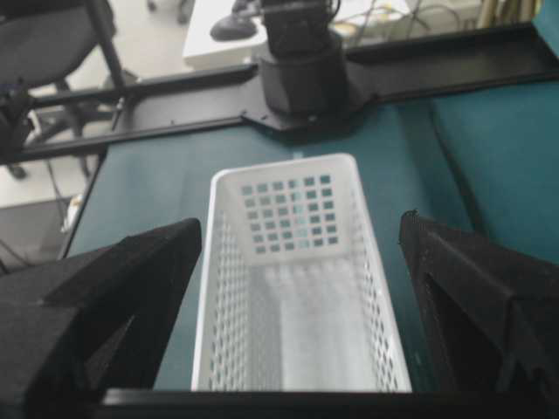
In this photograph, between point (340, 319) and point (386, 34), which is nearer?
point (340, 319)

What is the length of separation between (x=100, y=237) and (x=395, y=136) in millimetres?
392

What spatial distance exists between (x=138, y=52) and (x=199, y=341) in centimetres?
245.6

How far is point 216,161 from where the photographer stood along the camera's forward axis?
759mm

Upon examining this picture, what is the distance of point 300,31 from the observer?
741 mm

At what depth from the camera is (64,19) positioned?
2.039 meters

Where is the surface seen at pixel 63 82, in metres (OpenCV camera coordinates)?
(-0.723, -0.460, 1.929)

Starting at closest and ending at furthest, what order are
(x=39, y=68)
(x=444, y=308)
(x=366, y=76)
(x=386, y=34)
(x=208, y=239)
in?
(x=444, y=308)
(x=208, y=239)
(x=366, y=76)
(x=386, y=34)
(x=39, y=68)

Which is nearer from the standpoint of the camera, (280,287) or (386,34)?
(280,287)

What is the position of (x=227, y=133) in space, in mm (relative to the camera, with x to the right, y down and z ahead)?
(-69, -119, 806)

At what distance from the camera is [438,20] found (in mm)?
1055

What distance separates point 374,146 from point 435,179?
0.102m

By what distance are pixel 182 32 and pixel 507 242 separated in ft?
7.913

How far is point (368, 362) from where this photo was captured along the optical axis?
486 mm

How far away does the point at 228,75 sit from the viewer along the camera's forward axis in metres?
0.930

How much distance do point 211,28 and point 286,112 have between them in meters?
0.484

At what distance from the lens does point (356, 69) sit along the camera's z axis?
2.761 ft

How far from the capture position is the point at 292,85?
2.479 feet

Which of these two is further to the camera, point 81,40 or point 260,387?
point 81,40

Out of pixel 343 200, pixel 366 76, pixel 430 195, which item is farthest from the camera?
pixel 366 76

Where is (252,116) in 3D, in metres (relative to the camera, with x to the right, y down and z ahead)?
(-0.033, -0.142, 0.798)

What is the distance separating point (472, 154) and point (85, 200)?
0.493m

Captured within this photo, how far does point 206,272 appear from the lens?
0.435 metres
